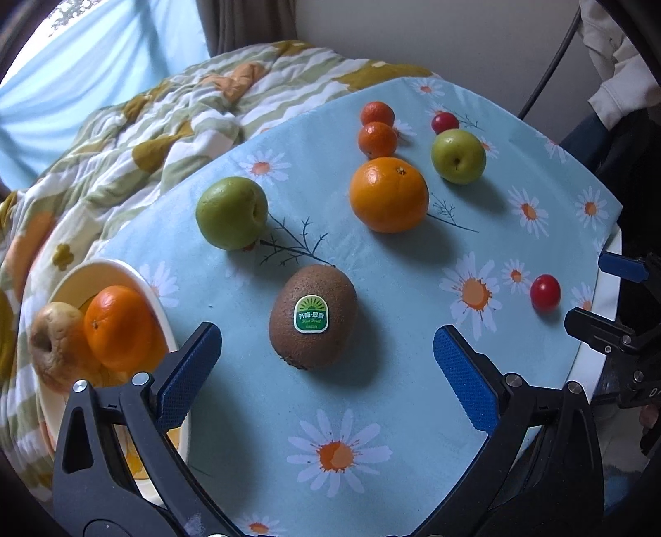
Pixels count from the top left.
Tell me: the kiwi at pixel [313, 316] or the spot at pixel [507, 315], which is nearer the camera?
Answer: kiwi at pixel [313, 316]
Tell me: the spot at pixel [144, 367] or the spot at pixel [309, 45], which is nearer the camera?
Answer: spot at pixel [144, 367]
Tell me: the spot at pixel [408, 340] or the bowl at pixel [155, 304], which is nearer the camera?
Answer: bowl at pixel [155, 304]
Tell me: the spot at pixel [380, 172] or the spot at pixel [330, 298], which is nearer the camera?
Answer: spot at pixel [330, 298]
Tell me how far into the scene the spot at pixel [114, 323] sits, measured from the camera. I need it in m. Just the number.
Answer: 0.108
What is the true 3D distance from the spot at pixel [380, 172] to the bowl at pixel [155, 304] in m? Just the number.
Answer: 0.169
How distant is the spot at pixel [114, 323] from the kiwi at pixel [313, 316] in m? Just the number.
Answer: 0.123
